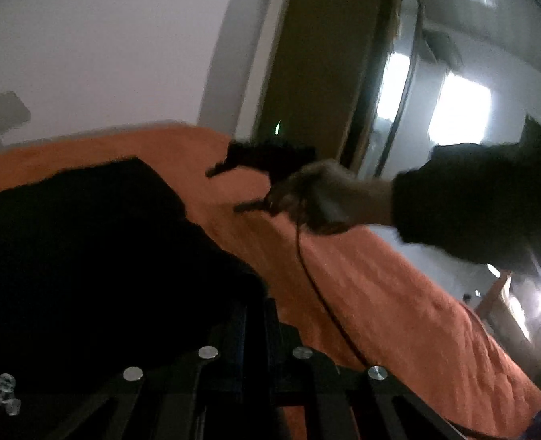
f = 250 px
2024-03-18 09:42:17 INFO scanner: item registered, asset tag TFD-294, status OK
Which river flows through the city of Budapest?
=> The Danube
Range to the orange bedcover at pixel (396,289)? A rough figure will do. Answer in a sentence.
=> It's 387 mm away.
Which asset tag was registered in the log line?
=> TFD-294
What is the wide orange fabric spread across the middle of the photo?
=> It is a bedcover.
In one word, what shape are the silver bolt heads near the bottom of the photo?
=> Round
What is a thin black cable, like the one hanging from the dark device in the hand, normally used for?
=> It is normally used to carry electrical power or data.
